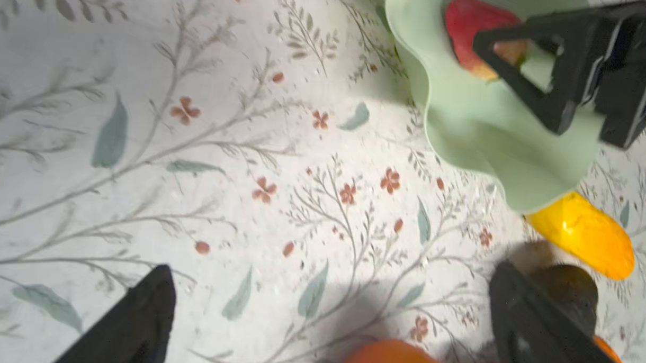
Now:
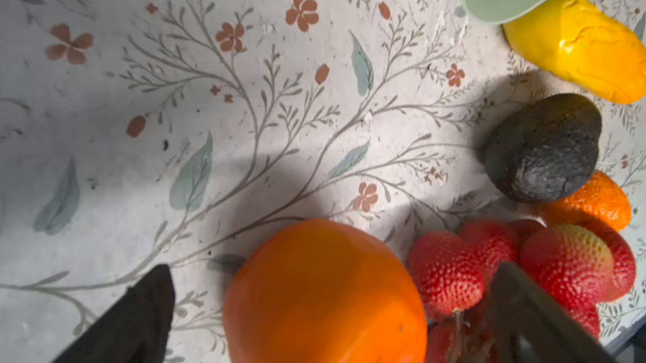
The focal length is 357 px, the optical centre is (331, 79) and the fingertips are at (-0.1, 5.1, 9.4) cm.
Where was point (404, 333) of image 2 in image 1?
out of view
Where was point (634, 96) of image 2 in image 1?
[622, 273]
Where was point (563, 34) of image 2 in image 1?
[565, 218]
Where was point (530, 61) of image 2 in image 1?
[540, 233]
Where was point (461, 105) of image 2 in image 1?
[490, 261]
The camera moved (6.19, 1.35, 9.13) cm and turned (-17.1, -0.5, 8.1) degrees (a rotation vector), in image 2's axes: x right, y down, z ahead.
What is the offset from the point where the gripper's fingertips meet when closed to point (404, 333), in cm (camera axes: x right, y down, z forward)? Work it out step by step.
Same point in image 1: out of view, so can't triangulate
Estimated depth ≈ 12.3 cm
Right of the camera ≈ 2.5 cm
Down from the camera ≈ 8.2 cm
Offset = (right, down, depth) - fingertips = (2.5, 8.2, 12.3) - (-0.1, 5.1, 9.4) = (2.6, 3.1, 2.9) cm
Between the fingers? no
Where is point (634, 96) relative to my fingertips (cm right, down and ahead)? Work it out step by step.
Same point in image 1: (622, 273)
Lens distortion: small, but non-square pixels can throw off triangulation
Estimated depth ≈ 24.4 cm
Right of the camera ≈ 20.7 cm
Down from the camera ≈ 1.0 cm
Offset = (right, down, depth) - fingertips = (20.7, 1.0, 24.4) - (-0.1, 5.1, 9.4) = (20.8, -4.1, 15.0) cm
Between the fingers? no
